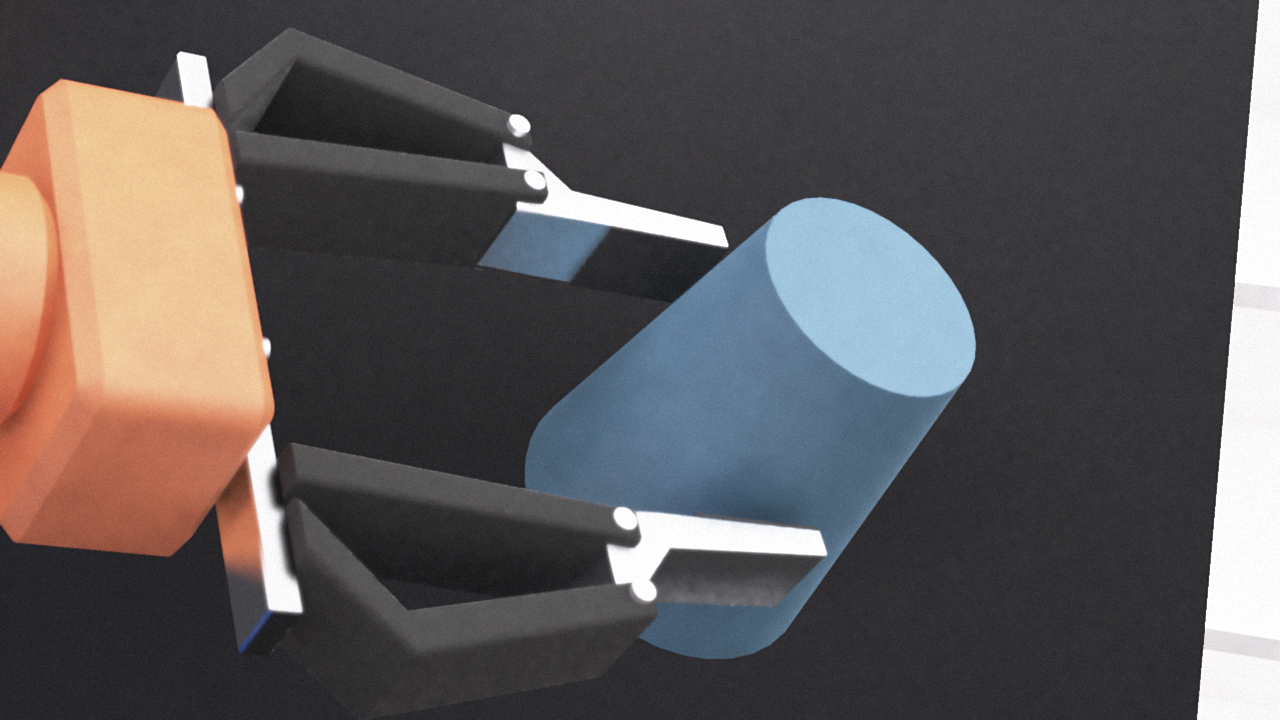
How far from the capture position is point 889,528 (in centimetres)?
79.3

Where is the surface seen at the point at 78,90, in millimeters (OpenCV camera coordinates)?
(-97, -46, 421)

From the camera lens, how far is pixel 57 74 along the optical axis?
2.082 feet

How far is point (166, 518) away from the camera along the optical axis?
415 mm

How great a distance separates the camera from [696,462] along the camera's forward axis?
0.47 metres

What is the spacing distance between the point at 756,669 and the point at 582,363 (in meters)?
0.14

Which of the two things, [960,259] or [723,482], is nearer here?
[723,482]

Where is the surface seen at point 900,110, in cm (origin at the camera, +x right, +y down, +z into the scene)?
(7.8, -7.4, 72.9)

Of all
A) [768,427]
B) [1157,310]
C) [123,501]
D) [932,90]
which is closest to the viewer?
[123,501]

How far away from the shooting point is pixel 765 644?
1.684 feet

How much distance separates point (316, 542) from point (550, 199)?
11.2 centimetres

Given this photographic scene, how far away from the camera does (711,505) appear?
47.7 cm

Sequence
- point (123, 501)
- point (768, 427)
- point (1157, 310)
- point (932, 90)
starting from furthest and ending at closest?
point (1157, 310), point (932, 90), point (768, 427), point (123, 501)

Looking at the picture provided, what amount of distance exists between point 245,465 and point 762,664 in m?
0.41

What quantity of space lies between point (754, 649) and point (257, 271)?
0.23m

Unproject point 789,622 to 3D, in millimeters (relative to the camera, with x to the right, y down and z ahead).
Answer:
(31, 55, 516)

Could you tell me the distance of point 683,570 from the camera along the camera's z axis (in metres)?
0.46

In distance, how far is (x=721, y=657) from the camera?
50.6cm

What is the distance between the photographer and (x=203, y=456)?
0.40 meters

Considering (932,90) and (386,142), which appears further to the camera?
(932,90)

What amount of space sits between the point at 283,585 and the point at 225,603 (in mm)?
326

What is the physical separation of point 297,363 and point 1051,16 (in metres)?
0.25
